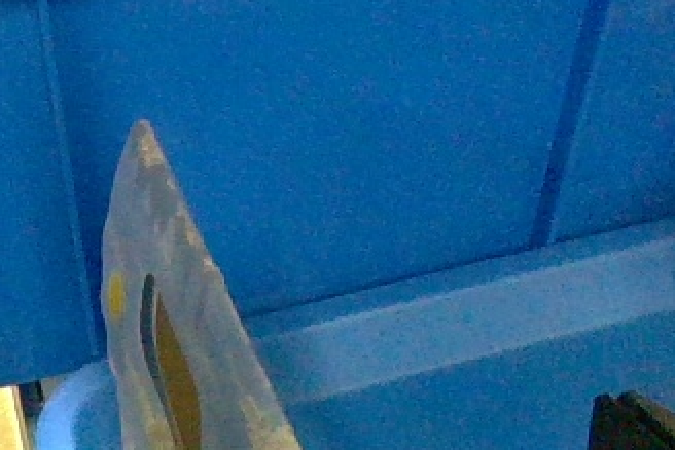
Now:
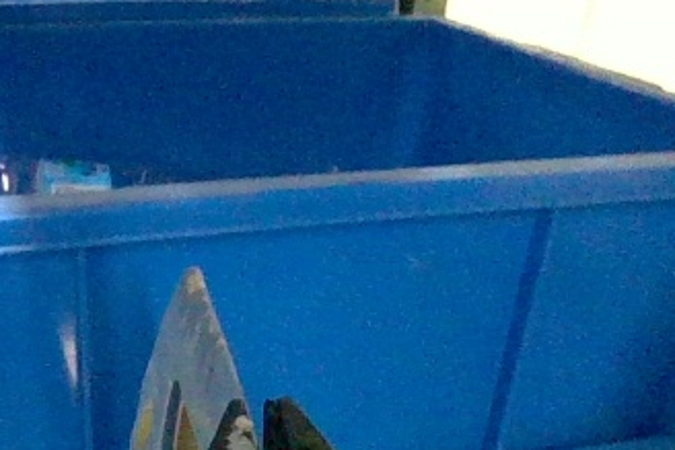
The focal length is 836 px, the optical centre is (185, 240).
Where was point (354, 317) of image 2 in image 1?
[385, 70]
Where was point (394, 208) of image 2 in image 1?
out of view
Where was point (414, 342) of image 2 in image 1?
[456, 100]
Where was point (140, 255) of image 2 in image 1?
out of view
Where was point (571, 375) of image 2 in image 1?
[638, 135]
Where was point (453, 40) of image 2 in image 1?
out of view
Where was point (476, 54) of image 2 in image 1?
out of view
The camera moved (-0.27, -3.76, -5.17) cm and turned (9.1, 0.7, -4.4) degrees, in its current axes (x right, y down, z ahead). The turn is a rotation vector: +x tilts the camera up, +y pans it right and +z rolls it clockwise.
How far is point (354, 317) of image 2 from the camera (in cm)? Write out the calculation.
Same point in image 1: (385, 70)
Lens distortion: small
Without the rotation = (385, 70) rotated by (-9.1, -0.7, 4.4) degrees = (378, 220)
Parallax in y = 220 - 317 = -97 px
Pixels from centre = 220 - 240 = -20 px
Depth = (focal length · move down - pixels from centre · move ahead) / parallax = (836 · (-3.76) - (-20) · (-5.17)) / (-97) = (-3143.36 - 103.4) / (-97) = -3246.76 / (-97) = 33.5 cm
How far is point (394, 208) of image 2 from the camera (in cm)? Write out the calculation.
Same point in image 1: out of view, so can't triangulate
Estimated depth ≈ 30.5 cm
